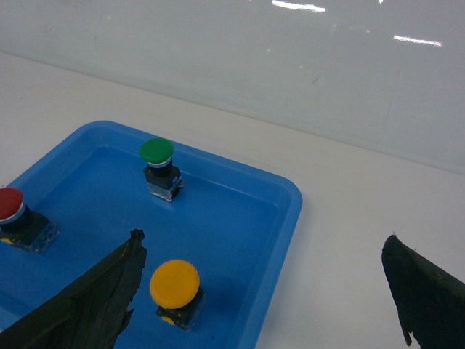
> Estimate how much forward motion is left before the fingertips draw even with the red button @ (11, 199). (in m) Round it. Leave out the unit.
0.15
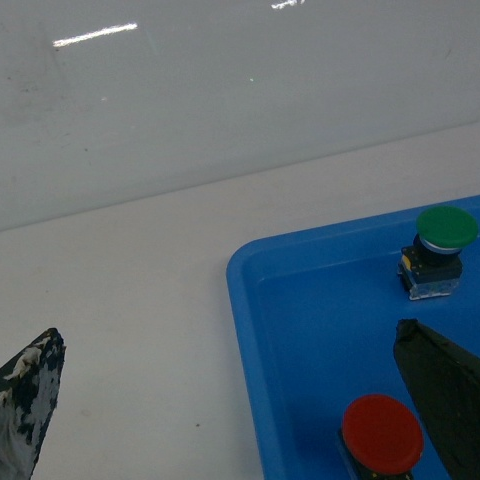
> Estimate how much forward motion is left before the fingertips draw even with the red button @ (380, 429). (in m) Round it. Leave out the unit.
0.05
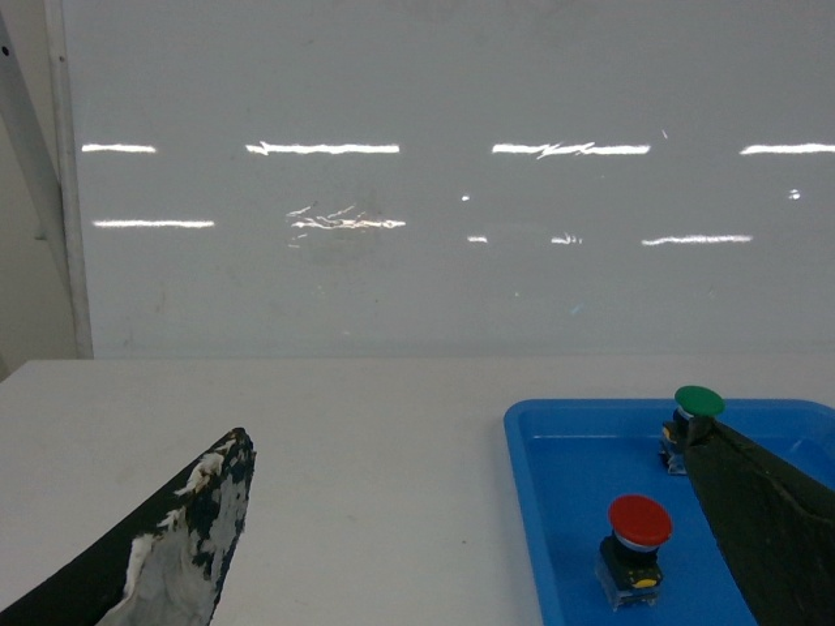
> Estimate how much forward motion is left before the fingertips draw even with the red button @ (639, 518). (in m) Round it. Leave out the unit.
0.15
